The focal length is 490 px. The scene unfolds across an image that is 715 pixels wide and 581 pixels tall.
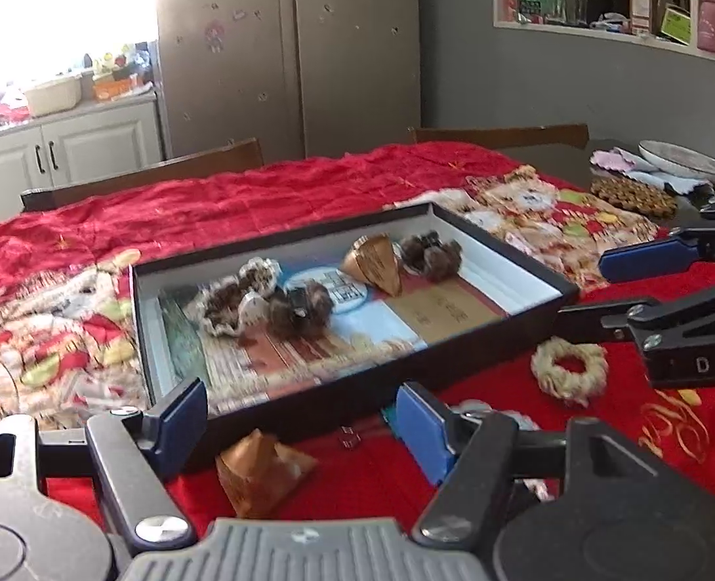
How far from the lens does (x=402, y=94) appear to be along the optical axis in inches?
66.10

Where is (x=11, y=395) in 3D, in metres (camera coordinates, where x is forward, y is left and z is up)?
(0.305, 0.267, -0.086)

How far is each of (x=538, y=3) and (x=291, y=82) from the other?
0.833m

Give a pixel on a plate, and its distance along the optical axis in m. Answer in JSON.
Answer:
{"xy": [683, 159], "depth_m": 0.788}

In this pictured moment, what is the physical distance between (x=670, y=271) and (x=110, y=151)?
1.875 meters

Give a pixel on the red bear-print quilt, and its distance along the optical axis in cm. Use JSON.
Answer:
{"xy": [50, 261], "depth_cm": 49.0}

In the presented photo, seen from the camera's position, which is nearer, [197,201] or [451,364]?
[451,364]

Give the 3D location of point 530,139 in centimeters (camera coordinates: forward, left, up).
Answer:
(105.9, -41.2, 34.8)

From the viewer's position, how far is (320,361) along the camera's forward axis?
0.348m

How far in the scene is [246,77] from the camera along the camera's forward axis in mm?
1419

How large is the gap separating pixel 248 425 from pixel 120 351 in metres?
0.164

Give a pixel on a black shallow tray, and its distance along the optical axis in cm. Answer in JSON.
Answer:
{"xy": [536, 274], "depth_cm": 40.7}

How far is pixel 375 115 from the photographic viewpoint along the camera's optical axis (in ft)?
5.476

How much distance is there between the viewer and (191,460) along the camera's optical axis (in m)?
0.257

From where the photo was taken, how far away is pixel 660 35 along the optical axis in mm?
910

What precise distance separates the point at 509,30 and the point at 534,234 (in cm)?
109.4

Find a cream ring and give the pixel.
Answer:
[569, 369]

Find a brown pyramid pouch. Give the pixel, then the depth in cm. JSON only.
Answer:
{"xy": [375, 264], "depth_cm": 42.2}

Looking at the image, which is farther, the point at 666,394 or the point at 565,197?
the point at 565,197

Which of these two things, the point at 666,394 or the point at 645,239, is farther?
the point at 645,239

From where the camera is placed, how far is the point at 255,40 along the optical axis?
4.508 ft

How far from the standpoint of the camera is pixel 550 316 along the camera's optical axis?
353mm
